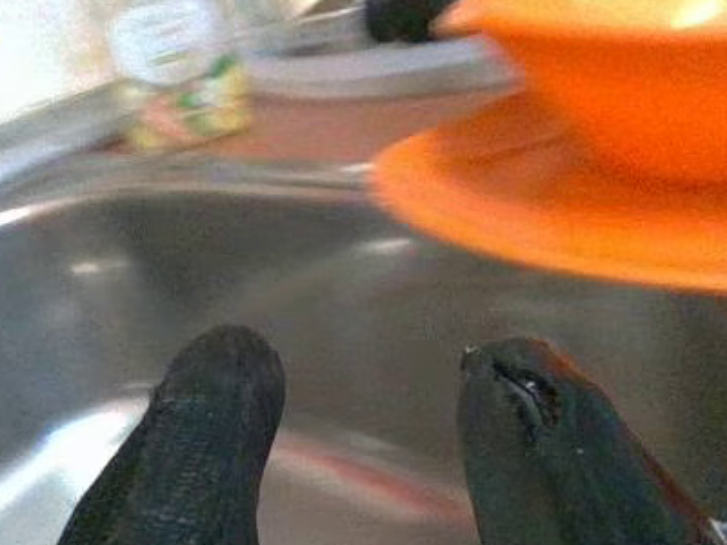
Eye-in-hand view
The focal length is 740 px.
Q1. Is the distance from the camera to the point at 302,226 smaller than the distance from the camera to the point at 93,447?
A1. yes

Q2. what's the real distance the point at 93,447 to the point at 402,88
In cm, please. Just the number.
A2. 27.9

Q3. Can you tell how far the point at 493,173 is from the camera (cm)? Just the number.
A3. 24.6

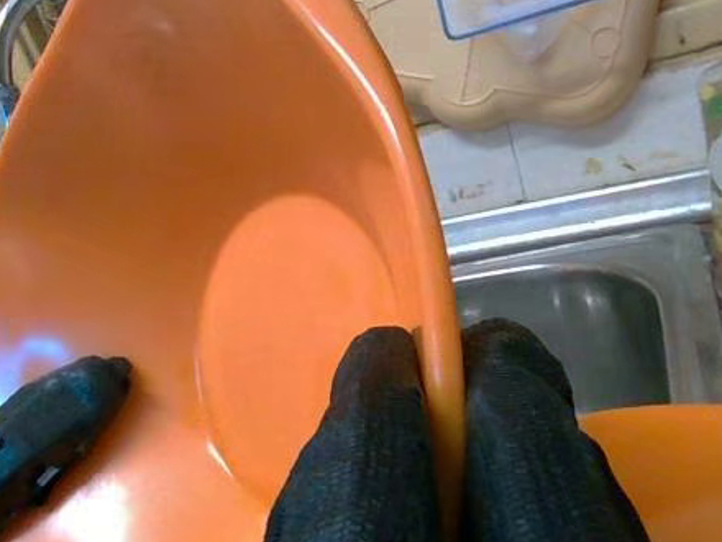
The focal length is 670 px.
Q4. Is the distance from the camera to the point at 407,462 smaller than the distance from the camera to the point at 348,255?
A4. yes

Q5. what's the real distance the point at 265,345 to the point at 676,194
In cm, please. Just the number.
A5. 41.3

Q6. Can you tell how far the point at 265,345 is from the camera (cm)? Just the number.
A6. 19.4

